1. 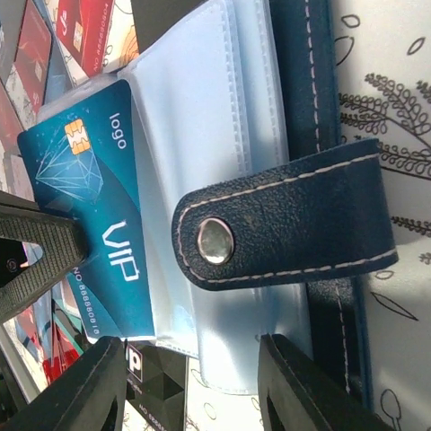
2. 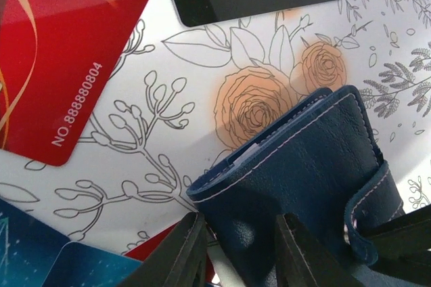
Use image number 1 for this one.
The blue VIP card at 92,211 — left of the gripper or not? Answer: yes
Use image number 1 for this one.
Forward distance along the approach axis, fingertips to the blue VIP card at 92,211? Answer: 51 millimeters from the fingertips.
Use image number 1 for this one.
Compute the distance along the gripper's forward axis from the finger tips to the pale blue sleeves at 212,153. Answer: Close to 22 millimeters.
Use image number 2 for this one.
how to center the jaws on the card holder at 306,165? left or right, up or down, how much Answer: Go 24 millimeters right and 12 millimeters up.
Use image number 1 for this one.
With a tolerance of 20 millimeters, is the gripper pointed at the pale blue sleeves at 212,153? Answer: no
